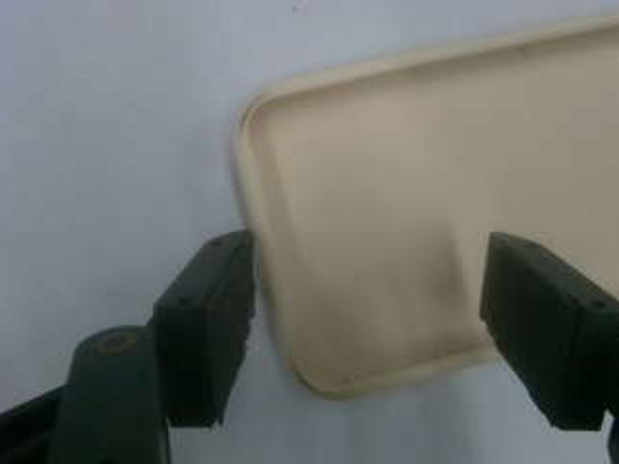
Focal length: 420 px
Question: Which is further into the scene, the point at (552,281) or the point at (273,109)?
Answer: The point at (273,109).

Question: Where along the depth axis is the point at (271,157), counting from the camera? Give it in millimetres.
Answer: 114 mm.

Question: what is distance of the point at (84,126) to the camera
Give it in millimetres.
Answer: 112 mm.

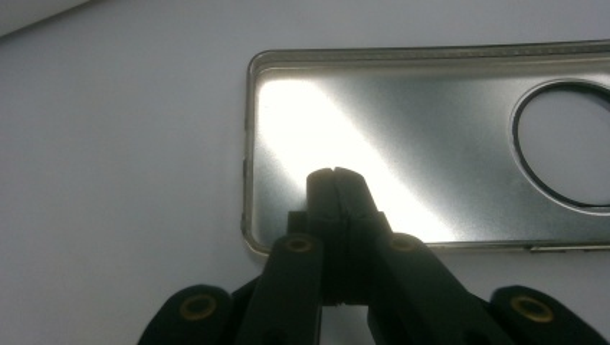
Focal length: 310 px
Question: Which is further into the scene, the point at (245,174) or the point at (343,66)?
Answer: The point at (343,66).

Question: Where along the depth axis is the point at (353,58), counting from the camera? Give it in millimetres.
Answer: 134 mm.

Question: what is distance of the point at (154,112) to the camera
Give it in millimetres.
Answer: 127 mm.

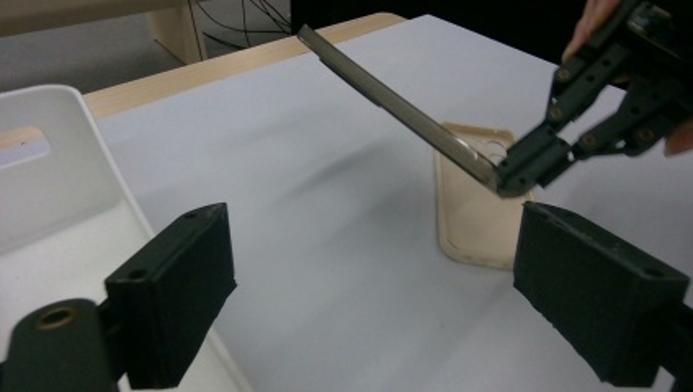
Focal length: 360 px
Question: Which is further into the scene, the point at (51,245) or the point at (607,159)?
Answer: The point at (607,159).

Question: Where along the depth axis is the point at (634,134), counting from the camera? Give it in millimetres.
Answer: 173 mm.

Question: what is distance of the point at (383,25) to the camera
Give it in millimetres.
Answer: 623 mm.

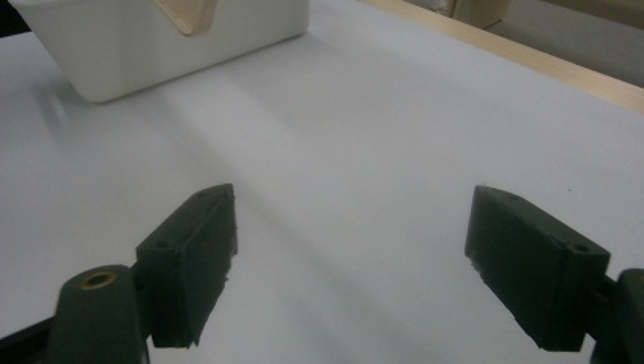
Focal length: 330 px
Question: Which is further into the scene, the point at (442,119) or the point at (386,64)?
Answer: The point at (386,64).

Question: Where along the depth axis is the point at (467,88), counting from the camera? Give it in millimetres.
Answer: 326 mm.

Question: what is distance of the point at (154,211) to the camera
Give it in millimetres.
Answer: 231 mm.

